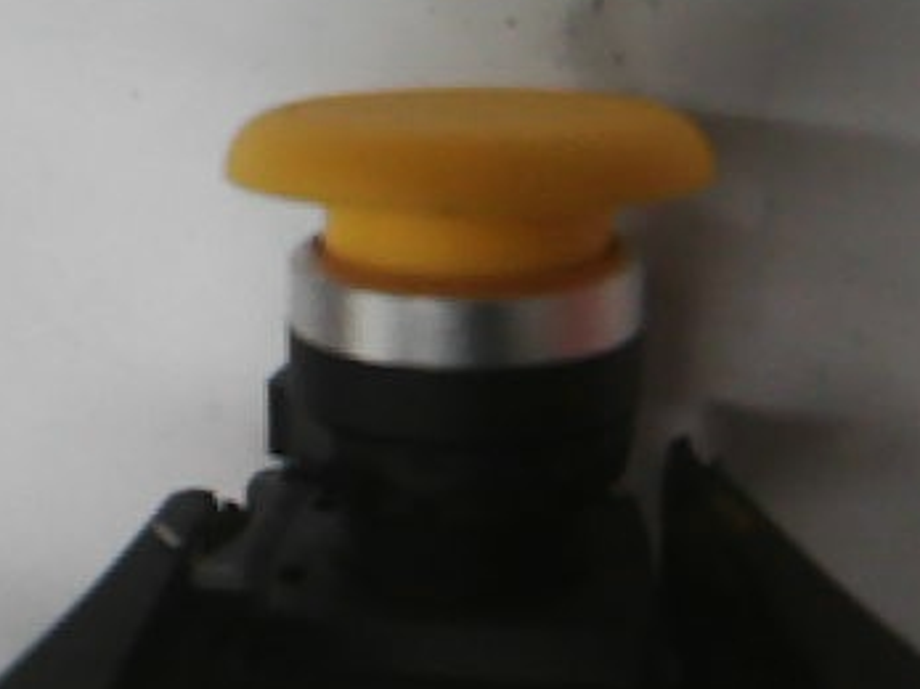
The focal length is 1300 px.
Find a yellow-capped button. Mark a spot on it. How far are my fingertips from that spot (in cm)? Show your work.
Where the fingertips would meet: pixel (460, 584), depth: about 11.7 cm
Yellow-capped button: pixel (449, 189), depth: about 9.1 cm
Forward = object depth - fingertip depth = 9.1 - 11.7 = -2.6 cm
Right of the fingertips: about -0.1 cm
Down from the fingertips: about -3.5 cm
Distance = sqrt(forward^2 + right^2 + down^2) = sqrt((-2.6)^2 + (-0.1)^2 + (-3.5)^2) = 4.4 cm
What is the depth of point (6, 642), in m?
0.147
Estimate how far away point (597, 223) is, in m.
0.098
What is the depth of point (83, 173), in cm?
13.8
